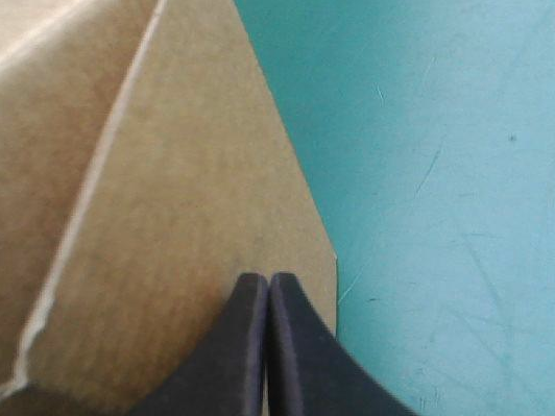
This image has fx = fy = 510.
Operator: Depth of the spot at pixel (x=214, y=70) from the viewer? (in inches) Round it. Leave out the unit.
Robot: 5
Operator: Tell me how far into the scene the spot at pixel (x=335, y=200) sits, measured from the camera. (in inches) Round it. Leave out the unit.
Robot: 11
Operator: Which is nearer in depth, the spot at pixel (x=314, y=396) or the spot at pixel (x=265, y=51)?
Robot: spot at pixel (x=314, y=396)
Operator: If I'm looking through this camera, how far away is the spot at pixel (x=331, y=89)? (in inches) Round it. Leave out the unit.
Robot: 12
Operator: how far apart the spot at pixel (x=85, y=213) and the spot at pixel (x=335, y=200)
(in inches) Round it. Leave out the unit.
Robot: 8
